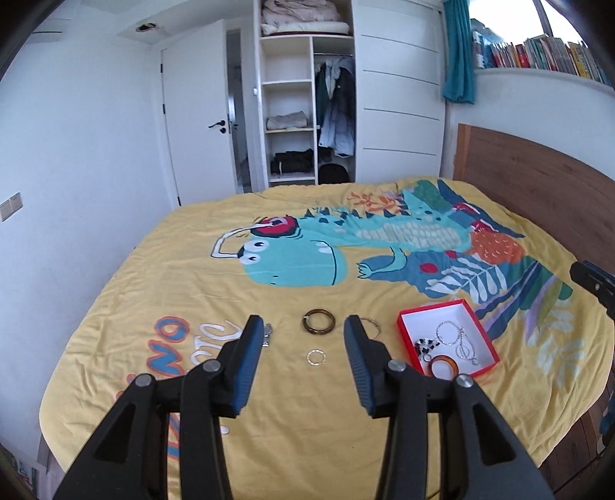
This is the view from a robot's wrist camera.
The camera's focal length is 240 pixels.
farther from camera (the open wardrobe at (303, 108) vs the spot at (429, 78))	The open wardrobe at (303, 108)
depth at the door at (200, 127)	1659 mm
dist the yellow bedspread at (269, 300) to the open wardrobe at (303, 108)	1785 mm
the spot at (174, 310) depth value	571 mm
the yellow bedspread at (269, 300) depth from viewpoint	610 mm
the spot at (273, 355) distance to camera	477 mm
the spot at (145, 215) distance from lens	1785 mm
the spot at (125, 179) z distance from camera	1459 mm
